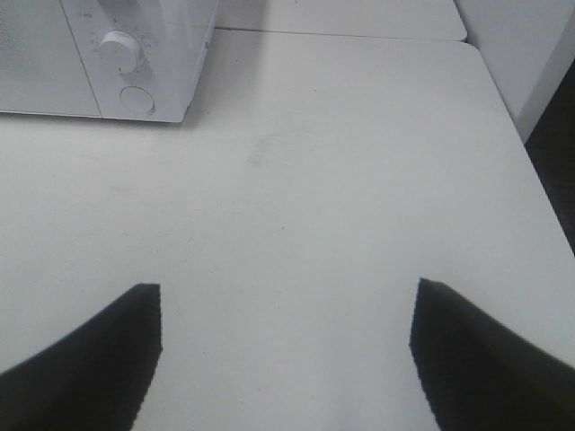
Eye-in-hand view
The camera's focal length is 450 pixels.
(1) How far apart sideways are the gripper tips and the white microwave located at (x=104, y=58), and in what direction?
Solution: left by 17.0 cm
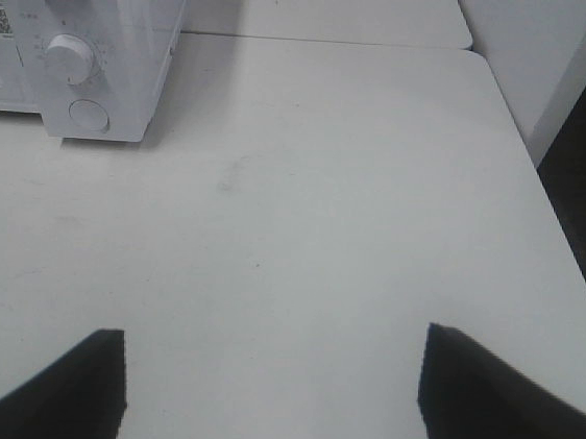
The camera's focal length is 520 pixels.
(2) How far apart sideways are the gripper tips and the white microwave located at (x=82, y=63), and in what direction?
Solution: left by 15.0 cm
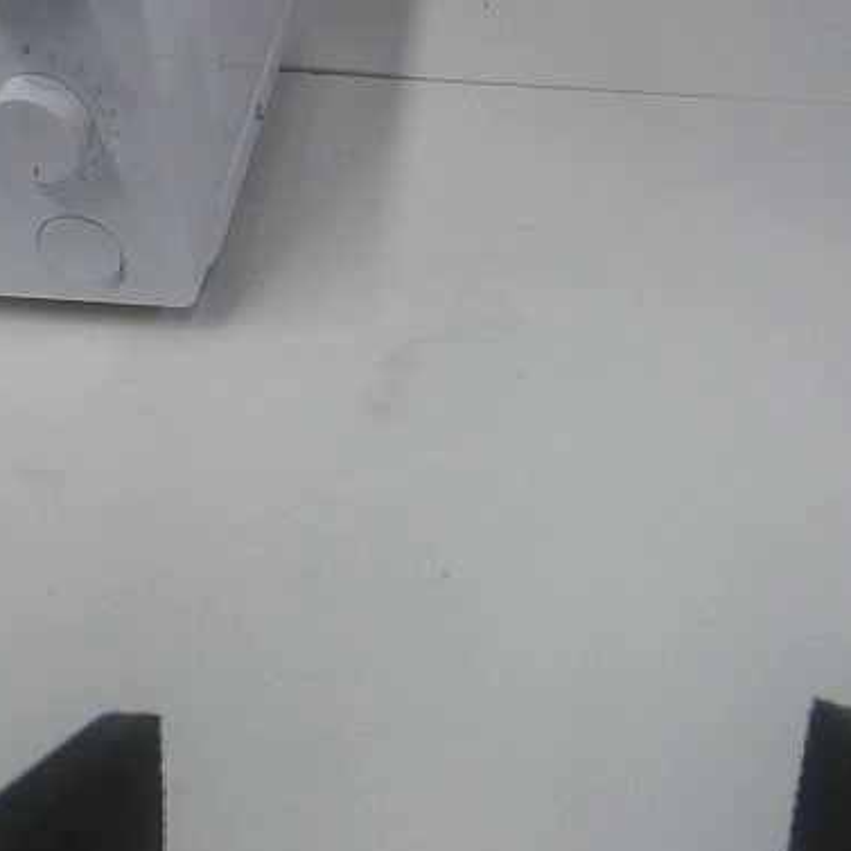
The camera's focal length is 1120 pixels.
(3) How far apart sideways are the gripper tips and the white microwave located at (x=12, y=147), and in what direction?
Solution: left by 17.2 cm
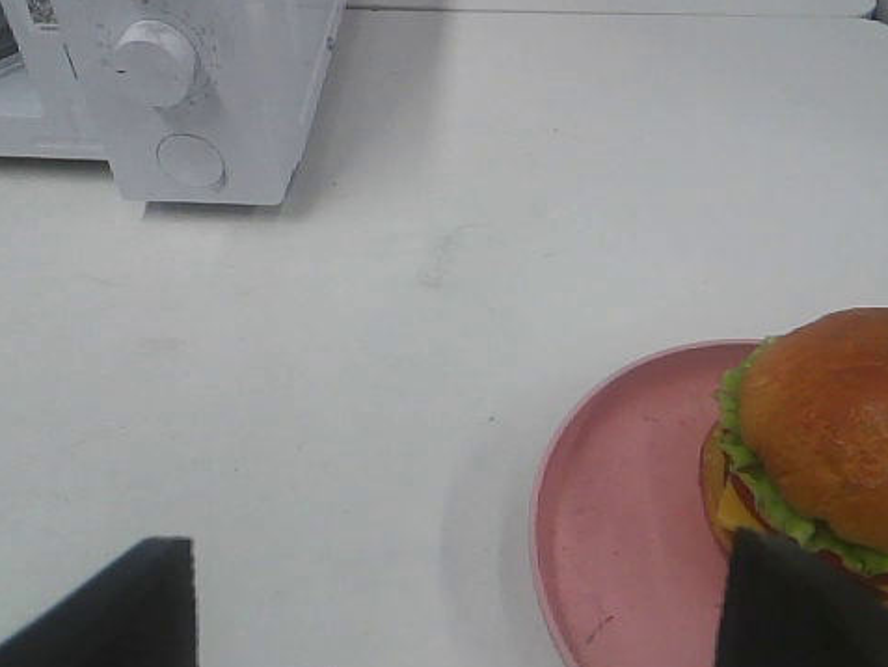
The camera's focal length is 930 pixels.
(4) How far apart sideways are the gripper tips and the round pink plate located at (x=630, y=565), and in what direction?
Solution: right by 7.6 cm
